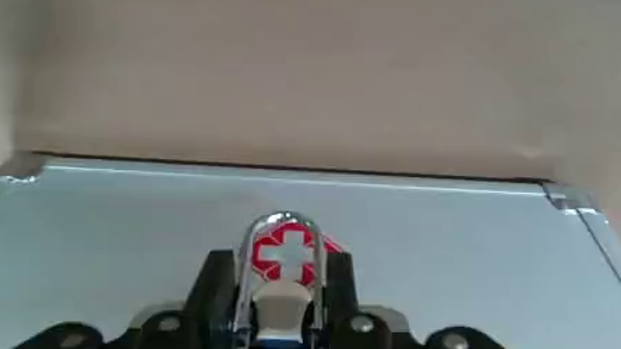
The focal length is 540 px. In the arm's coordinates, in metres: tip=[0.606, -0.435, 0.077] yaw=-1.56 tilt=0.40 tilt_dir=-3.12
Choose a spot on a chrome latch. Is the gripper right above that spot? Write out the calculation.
Chrome latch: at (283, 244)
Where the gripper would land: (282, 281)
Gap right in the image ≈ -0.001 m
Gap up in the image ≈ -0.010 m, after correcting for the viewing angle (in raw pixels, the point is above the landing spot)
Image right, in the arm's axes = (cos(yaw), sin(yaw)) = (cos(-1.56), sin(-1.56)) = (0.011, -1.000)
Image up, in the arm's axes = (-sin(yaw), cos(yaw)) = (1.000, 0.011)
Move = gap right · image right + gap up · image up = -0.001 · (0.011, -1.000) + (-0.010) · (1.000, 0.011) = (-0.010, 0.001) m
New position = tip + move = (0.606, -0.435) + (-0.010, 0.001) = (0.596, -0.434) m
Length of the move = √((-0.010)² + 0.001²) = 0.010 m
Lined up (within 0.02 m)? 0.010 < 0.02, so yes
